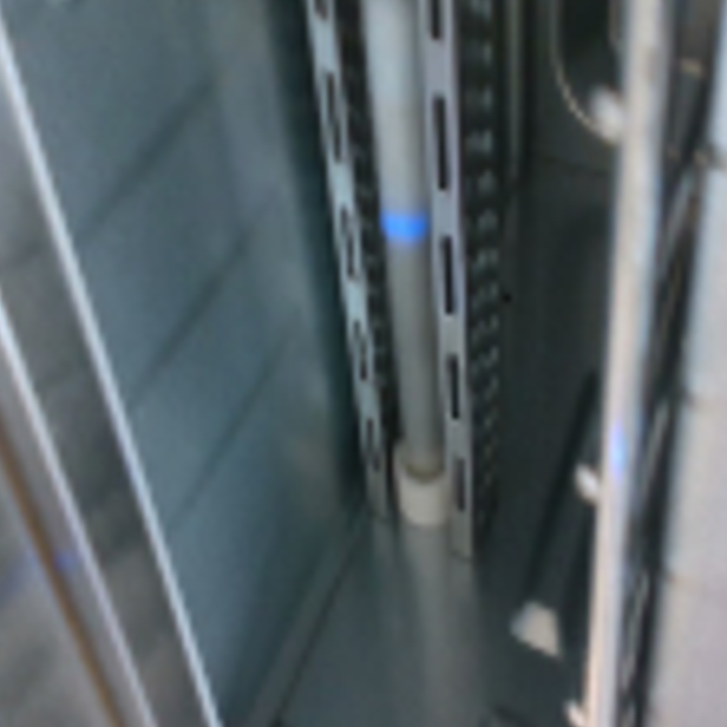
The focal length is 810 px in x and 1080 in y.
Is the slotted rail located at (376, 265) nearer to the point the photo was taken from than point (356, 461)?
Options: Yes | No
Yes
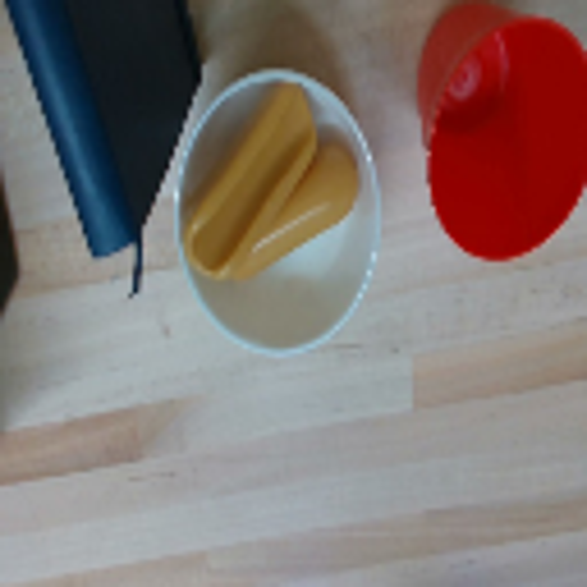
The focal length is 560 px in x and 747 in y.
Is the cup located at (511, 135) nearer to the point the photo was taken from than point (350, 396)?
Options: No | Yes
Yes
